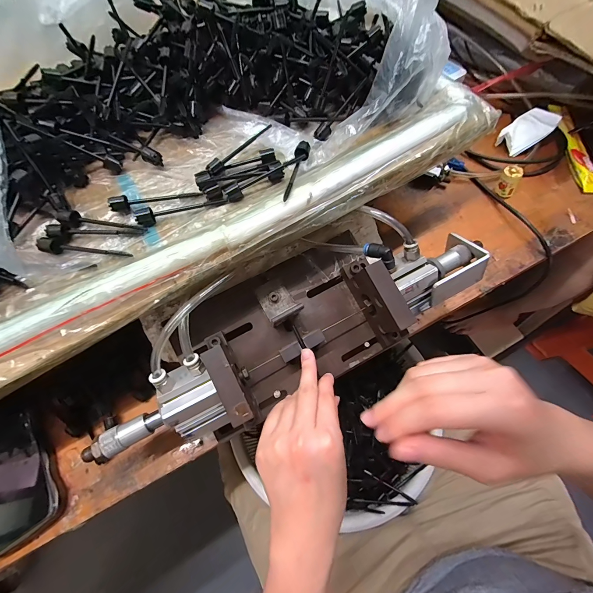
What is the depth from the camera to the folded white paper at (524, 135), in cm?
49.1
